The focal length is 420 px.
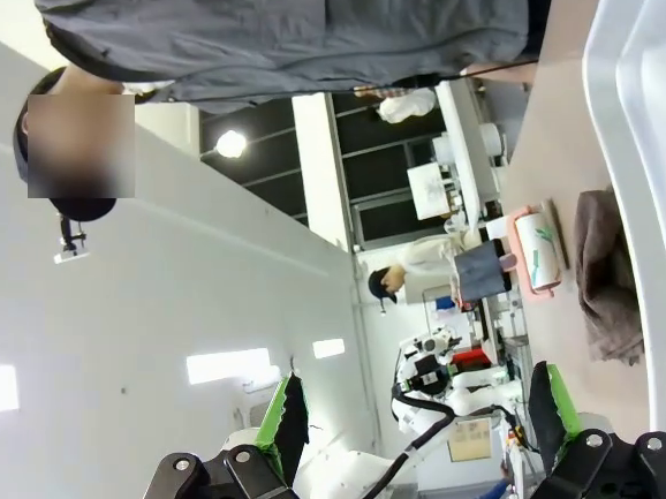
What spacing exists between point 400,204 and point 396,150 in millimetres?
859

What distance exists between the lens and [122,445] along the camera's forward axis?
1.698 meters

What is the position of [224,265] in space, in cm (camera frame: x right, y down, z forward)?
(-80.5, 11.8, 304.0)

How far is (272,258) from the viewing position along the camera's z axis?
3.822 meters

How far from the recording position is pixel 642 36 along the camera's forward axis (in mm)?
196

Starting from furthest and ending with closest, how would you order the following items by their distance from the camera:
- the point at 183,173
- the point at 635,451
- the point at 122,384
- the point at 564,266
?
the point at 183,173, the point at 122,384, the point at 564,266, the point at 635,451

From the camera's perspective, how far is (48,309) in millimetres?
1529

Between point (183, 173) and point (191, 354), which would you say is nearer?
point (191, 354)

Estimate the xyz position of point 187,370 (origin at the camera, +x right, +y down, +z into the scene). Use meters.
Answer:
(-0.872, 0.721, 2.345)

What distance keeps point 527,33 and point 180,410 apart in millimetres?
2377

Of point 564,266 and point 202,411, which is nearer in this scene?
point 564,266

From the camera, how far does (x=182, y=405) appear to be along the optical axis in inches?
86.95

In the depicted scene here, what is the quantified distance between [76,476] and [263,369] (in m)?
1.858

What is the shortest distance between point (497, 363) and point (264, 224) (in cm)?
239.0

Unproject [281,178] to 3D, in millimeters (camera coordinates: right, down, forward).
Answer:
(-769, -1073, 6220)

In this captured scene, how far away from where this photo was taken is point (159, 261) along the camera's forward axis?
2355 millimetres

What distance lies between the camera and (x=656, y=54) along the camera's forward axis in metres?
0.188

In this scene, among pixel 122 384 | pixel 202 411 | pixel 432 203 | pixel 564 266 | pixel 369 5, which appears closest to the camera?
pixel 369 5

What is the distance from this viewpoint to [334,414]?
423.7 centimetres

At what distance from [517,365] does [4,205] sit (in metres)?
2.643

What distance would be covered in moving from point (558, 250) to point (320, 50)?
40.7 centimetres

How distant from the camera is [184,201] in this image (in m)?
2.730

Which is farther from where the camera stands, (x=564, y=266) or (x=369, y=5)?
(x=564, y=266)
